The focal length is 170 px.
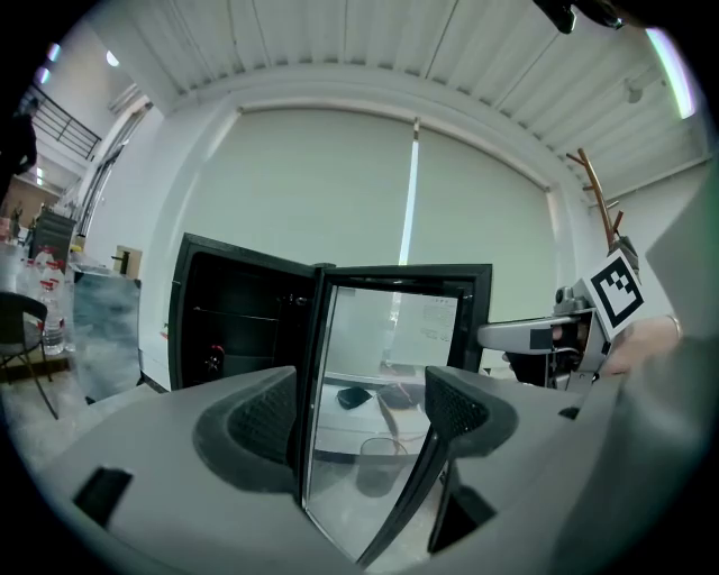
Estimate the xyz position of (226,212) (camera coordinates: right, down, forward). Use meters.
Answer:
(-0.976, -0.513, 0.985)

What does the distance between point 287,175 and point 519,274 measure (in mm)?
1970

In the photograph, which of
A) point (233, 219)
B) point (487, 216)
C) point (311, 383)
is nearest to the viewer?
point (311, 383)

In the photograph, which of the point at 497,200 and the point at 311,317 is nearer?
the point at 311,317

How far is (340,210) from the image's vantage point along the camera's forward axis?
104.6 cm

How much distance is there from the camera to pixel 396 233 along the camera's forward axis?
1059 mm

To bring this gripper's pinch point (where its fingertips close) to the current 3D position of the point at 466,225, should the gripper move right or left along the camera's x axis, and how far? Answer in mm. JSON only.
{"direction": "right", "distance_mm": 769}

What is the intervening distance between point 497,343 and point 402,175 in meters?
1.29

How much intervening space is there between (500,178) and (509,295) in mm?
1110

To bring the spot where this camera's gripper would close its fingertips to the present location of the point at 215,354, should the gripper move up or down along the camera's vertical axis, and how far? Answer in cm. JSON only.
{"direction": "down", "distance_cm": 16.9}

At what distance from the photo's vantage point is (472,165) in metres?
1.16

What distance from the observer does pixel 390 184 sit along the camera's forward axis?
108.5 cm

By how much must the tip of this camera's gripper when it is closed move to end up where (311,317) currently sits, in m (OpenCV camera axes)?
(-0.136, 0.034, 0.314)

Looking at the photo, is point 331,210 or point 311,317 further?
point 331,210

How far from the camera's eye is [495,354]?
3.357 feet

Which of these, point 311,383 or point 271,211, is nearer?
point 311,383

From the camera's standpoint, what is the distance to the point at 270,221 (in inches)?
39.67

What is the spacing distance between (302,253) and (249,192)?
644 mm

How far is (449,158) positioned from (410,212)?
71.0 cm

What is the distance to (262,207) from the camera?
3.312ft

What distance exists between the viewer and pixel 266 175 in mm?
1028

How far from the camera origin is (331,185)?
1.05 m

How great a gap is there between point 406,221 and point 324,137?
95.5 cm

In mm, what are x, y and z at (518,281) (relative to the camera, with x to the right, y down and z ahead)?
(1287, -18, 1098)

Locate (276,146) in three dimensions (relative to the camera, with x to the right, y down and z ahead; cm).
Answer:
(-67.3, -109.5, 105.2)

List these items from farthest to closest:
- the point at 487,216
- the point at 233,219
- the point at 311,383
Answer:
the point at 487,216 → the point at 233,219 → the point at 311,383

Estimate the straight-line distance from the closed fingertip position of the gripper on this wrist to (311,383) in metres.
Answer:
0.40
